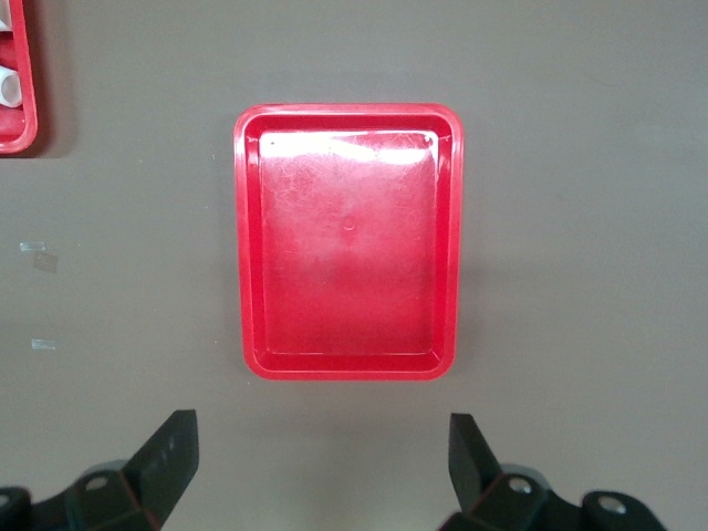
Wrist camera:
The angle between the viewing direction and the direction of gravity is 10°.
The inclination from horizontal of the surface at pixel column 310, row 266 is 0°.
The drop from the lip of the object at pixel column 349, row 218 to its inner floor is 3 centimeters.
